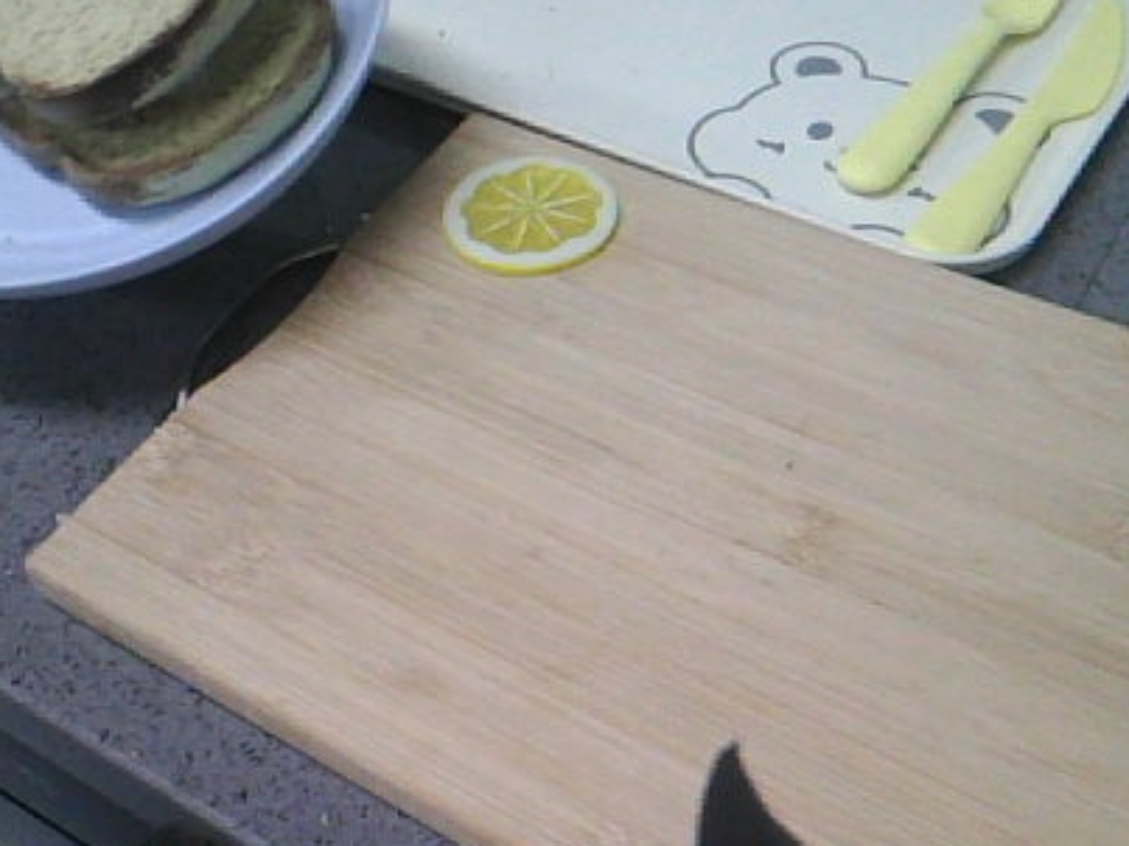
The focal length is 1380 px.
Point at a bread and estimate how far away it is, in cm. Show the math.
Location: (177, 144)
Edges: (54, 166), (334, 25)
Apparent span = sqrt((334 - 54)**2 + (166 - 25)**2) = 313 px
Physical span ~ 9.7 cm
Depth = focal length * physical span / apparent span = 1380 * 9.7 / 313 = 42.8 cm
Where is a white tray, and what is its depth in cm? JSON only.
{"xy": [712, 40], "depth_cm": 54.0}
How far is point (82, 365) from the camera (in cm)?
46.5
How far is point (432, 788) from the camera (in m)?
0.342
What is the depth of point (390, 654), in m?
0.366
